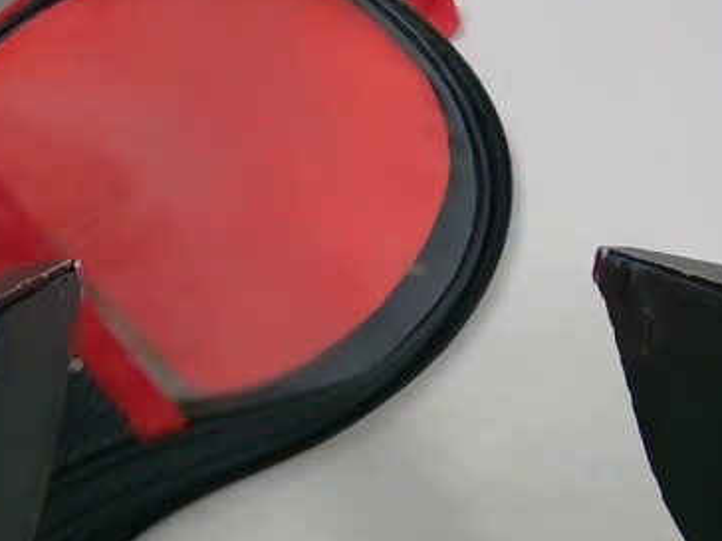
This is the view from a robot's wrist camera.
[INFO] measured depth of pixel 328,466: 232 mm
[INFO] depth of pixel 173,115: 253 mm
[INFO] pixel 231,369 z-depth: 228 mm
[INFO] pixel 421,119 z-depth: 276 mm
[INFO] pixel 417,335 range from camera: 245 mm
